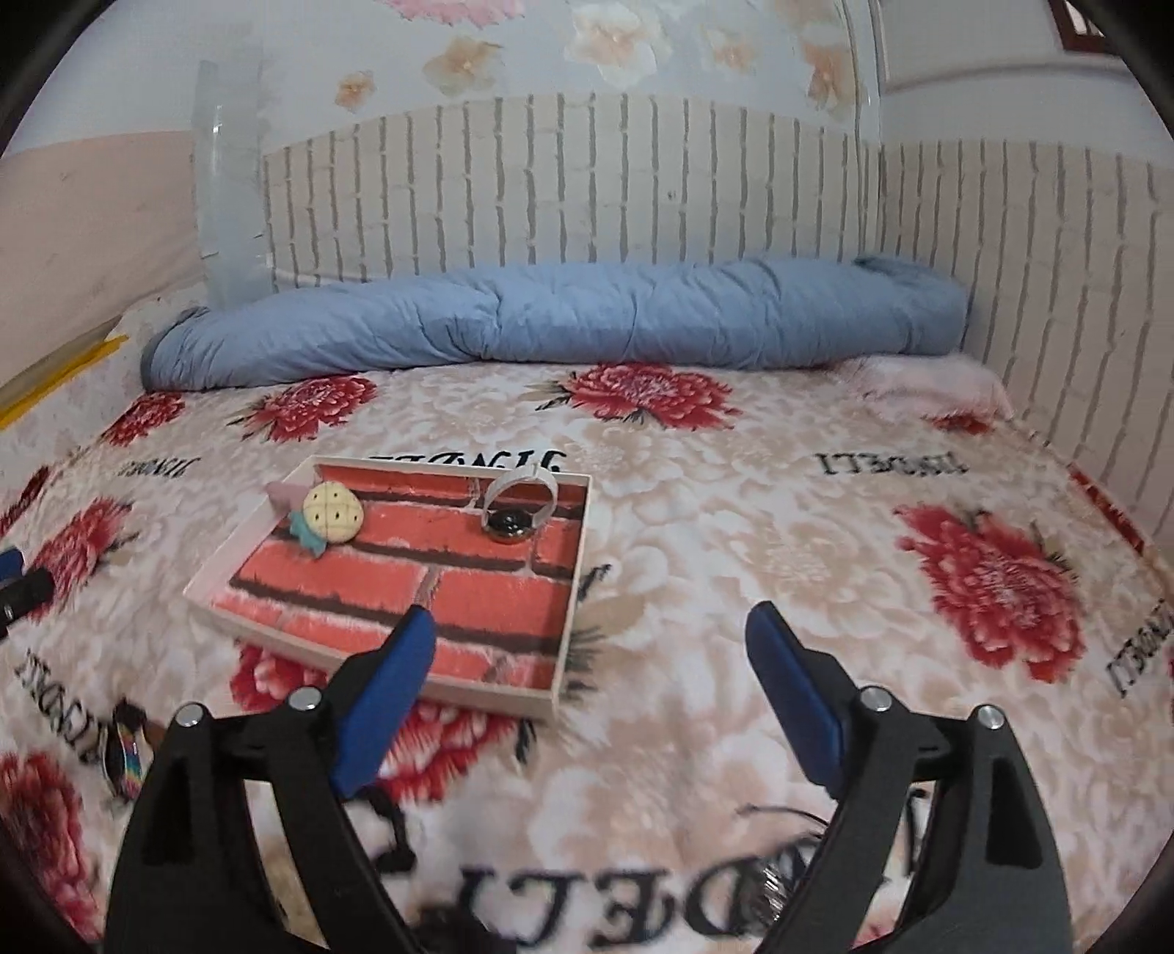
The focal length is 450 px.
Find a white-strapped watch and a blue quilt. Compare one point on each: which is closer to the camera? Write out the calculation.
White-strapped watch: pixel (511, 525), depth: about 40.1 cm
Blue quilt: pixel (752, 312), depth: about 75.0 cm
Depths: 40.1 < 75.0
Closer: white-strapped watch
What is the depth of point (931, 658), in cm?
26.0
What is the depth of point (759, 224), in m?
1.031
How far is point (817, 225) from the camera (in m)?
1.018
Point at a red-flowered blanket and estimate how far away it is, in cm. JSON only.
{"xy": [963, 571], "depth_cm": 33.5}
